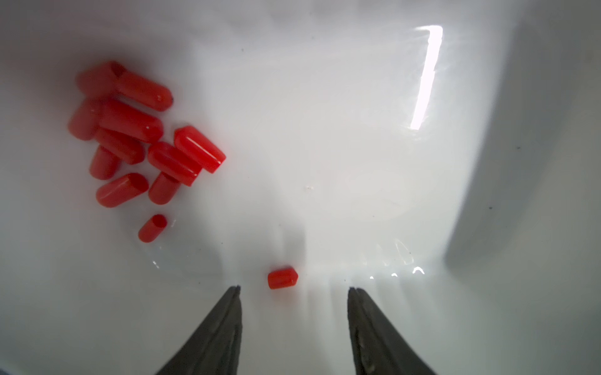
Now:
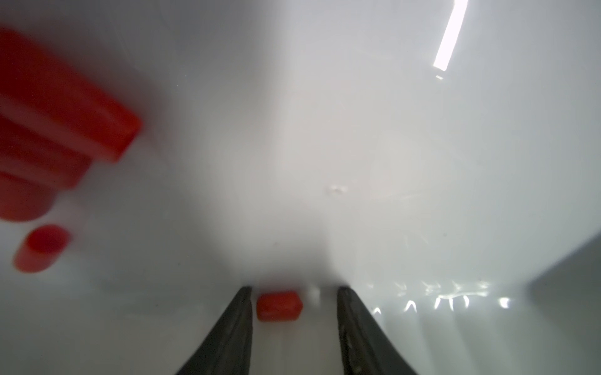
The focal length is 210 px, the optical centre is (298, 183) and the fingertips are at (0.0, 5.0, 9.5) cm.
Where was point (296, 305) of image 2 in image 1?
[294, 275]
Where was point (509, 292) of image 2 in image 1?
[429, 264]
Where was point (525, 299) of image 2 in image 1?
[444, 269]
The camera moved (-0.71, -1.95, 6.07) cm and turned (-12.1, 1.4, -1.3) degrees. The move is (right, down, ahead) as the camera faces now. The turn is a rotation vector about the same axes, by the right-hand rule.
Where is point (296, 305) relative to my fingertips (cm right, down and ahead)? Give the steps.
In image 1: (294, 275)
Lens distortion: small
Corrected for the turn = (294, 275) rotated by (12.1, -1.4, 1.3) degrees = (288, 226)
Shift in y = 226 - 305 = -79 px
Pixels from centre = 226 - 183 = 43 px
Depth = (focal length × move down - pixels from centre × move ahead) / shift = (210 × (-1.95) - 43 × 6.07) / (-79) = (-409.5 - 261.01) / (-79) = -670.51 / (-79) = 8.5 cm
Right of the camera ≈ 0.0 cm
Down from the camera ≈ 4.6 cm
From the fingertips = (right, down, depth) - fingertips = (0.0, 4.6, 8.5) - (0.0, 5.0, 9.5) = (0.0, -0.4, -1.0) cm
Between the fingers? yes
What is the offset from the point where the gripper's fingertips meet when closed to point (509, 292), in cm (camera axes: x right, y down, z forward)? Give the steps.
In image 1: (429, 264)
Lens distortion: small
Corrected for the turn = (429, 264) rotated by (12.1, -1.4, 1.3) degrees = (414, 218)
Shift in x = 414 - 509 = -95 px
Pixels from centre = 414 - 298 = 116 px
Depth = (focal length × move right - pixels from centre × move ahead) / shift = (210 × (-0.71) - 116 × 6.07) / (-95) = (-149.1 - 704.12) / (-95) = -853.22 / (-95) = 9.0 cm
Right of the camera ≈ 9.1 cm
Down from the camera ≈ 4.4 cm
From the fingertips = (right, down, depth) - fingertips = (9.1, 4.4, 9.0) - (0.0, 5.0, 9.5) = (9.1, -0.6, -0.5) cm
Between the fingers? no
